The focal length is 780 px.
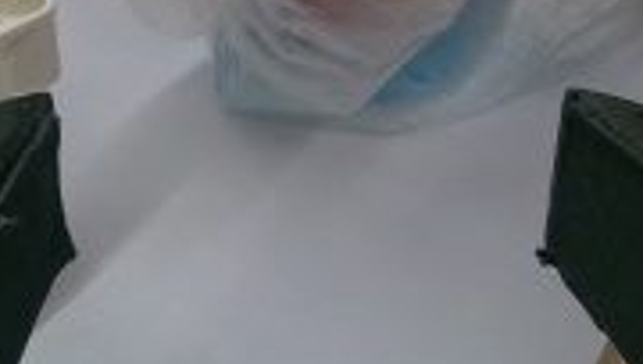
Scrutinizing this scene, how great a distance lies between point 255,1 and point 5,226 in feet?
0.47

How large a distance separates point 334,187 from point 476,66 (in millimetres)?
92

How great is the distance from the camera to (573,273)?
0.336 ft

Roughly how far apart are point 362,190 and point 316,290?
0.05m

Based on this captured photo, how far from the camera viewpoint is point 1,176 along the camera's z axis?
0.257ft

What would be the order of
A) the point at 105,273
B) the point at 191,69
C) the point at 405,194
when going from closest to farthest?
the point at 105,273 → the point at 405,194 → the point at 191,69

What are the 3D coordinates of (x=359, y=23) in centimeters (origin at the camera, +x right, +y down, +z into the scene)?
(1.0, -4.2, 20.5)

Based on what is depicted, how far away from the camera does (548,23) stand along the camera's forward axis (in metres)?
0.35

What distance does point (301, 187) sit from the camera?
0.28 meters

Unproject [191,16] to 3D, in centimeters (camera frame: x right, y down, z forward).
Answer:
(-4.3, -5.4, 24.8)

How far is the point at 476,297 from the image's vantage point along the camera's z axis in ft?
0.82

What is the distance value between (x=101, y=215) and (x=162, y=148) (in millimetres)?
40

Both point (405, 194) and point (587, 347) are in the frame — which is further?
point (405, 194)

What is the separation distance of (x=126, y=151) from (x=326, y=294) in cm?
9.6

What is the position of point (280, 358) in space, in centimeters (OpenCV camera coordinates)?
(-1.2, 5.0, 22.7)

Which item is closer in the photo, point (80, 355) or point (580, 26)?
point (80, 355)

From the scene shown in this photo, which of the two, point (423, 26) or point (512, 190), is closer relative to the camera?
point (423, 26)

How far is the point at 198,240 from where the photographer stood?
0.840ft

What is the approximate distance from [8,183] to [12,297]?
12 mm

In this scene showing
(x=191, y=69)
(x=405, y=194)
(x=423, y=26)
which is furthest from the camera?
(x=191, y=69)

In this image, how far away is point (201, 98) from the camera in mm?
314

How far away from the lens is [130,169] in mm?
278

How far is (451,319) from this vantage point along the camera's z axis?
24.4cm
